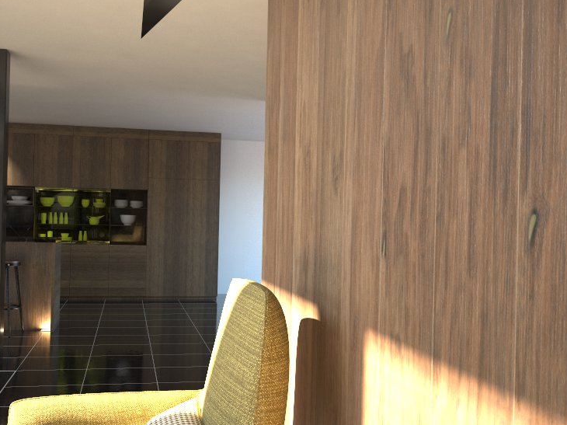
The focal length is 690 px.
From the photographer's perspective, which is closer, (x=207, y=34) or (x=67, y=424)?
(x=67, y=424)

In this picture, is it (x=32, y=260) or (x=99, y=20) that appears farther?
(x=32, y=260)

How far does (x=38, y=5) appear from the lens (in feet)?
15.1

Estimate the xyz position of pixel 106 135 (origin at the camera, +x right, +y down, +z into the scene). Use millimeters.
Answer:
(-2757, -1199, 10743)

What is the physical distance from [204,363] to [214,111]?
3838mm

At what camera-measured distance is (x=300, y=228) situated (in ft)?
7.96

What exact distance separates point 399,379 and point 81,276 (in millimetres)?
9754

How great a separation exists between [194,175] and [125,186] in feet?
3.61

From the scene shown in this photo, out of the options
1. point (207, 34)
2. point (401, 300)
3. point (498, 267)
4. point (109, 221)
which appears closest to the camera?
point (498, 267)

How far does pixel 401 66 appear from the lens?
1554mm

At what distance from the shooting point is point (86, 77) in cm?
693

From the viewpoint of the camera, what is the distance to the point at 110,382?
17.6ft

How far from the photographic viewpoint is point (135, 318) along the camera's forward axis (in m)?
8.85

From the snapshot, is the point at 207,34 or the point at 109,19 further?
the point at 207,34

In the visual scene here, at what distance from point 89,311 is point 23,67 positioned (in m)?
3.97

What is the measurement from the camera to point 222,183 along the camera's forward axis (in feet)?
39.5

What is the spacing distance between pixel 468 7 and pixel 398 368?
77cm

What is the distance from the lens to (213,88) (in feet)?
24.1

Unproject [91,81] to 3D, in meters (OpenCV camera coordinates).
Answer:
(-1.99, -1.36, 7.12)

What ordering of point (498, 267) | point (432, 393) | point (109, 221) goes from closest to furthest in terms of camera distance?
point (498, 267)
point (432, 393)
point (109, 221)

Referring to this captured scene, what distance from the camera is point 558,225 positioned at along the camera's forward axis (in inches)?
38.4

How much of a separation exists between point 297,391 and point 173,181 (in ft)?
28.9

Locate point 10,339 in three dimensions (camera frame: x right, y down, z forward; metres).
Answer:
(-2.82, 1.32, 7.09)
